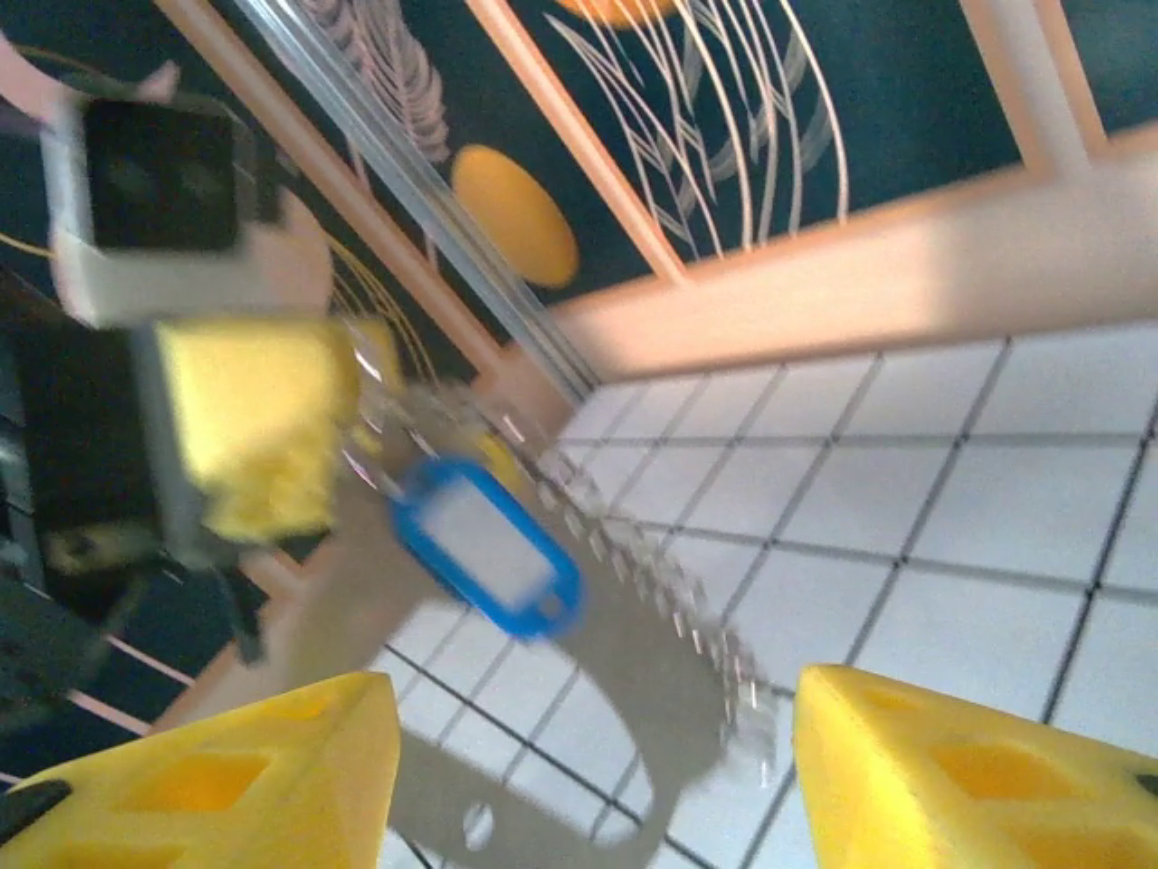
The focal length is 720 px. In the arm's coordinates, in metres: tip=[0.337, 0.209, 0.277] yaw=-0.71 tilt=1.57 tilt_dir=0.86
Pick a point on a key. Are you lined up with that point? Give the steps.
Key: pixel (485, 545)
Where the gripper would land if it went straight down: below the picture
Gap right in the picture: about -0.021 m
Gap up in the picture: about 0.046 m
Picture right, in the arm's axes = (cos(yaw), sin(yaw)) = (cos(-0.71), sin(-0.71)) = (0.758, -0.652)
Picture up, in the arm's axes = (-sin(yaw), cos(yaw)) = (0.652, 0.758)
Move = gap right * picture right + gap up * picture up = -0.021 * (0.758, -0.652) + 0.046 * (0.652, 0.758) = (0.014, 0.049) m
Target = tip + move = (0.337, 0.209) + (0.014, 0.049) = (0.351, 0.258) m
Distance to move = sqrt(0.014^2 + 0.049^2) = 0.051 m
Lined up (within 0.02 m)? 0.051 >= 0.02, so no
